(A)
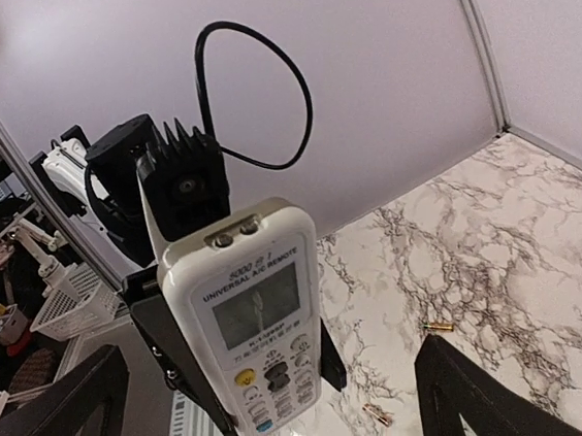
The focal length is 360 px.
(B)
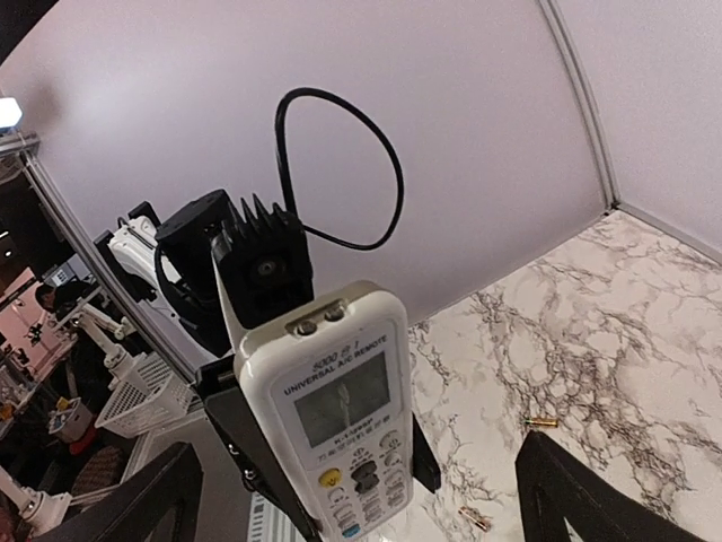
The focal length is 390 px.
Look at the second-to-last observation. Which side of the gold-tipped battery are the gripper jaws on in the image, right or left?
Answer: left
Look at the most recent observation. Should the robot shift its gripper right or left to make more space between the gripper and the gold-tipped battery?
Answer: left
